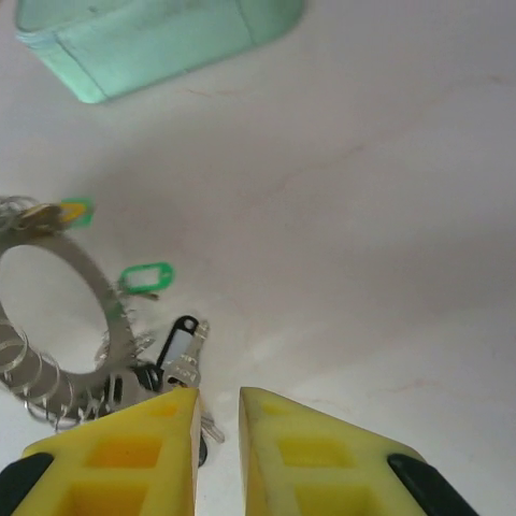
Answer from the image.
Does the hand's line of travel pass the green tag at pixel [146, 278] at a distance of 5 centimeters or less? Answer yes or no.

no

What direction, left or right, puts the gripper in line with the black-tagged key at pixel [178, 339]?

left

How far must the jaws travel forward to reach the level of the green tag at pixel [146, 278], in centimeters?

approx. 22 centimeters

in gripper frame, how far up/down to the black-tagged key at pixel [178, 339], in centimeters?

down 12 centimeters

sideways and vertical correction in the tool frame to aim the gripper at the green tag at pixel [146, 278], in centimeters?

left 6 centimeters and down 9 centimeters

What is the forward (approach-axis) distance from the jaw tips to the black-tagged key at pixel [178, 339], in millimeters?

approx. 176 millimeters

